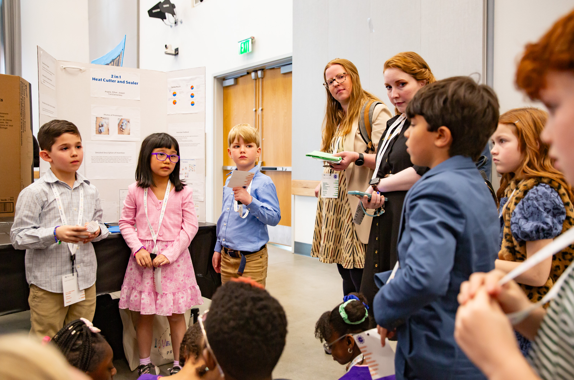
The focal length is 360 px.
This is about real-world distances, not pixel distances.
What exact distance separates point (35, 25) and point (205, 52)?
173 inches

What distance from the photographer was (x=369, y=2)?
3.75m

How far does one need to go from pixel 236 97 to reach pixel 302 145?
6.47ft

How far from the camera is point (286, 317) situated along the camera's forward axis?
0.89 m

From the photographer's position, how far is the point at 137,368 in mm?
2127

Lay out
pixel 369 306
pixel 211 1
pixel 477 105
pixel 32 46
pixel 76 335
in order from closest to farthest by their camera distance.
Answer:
1. pixel 477 105
2. pixel 76 335
3. pixel 369 306
4. pixel 211 1
5. pixel 32 46

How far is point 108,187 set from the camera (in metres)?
2.84

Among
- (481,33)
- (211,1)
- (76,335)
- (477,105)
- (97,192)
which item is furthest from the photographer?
(211,1)

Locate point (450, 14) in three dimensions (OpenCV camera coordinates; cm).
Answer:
(135, -145, 300)

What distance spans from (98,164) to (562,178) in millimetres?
2880

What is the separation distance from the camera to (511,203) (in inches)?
56.8

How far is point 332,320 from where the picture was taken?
1.72 meters

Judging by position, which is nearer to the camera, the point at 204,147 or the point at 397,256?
the point at 397,256

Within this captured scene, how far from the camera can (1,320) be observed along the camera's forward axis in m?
2.90

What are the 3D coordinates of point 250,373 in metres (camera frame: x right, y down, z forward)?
(-0.08, 0.42, 0.84)

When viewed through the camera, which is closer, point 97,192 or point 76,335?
point 76,335

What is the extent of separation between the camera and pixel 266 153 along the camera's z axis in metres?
5.68

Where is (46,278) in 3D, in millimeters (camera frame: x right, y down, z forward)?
(-1167, 430, 1757)

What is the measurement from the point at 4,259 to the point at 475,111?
2.15 meters

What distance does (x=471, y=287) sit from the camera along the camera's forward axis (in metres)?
0.57

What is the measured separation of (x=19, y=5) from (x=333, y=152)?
8.88 metres

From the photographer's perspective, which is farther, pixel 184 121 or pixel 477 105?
pixel 184 121

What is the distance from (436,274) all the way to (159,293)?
1.62 m
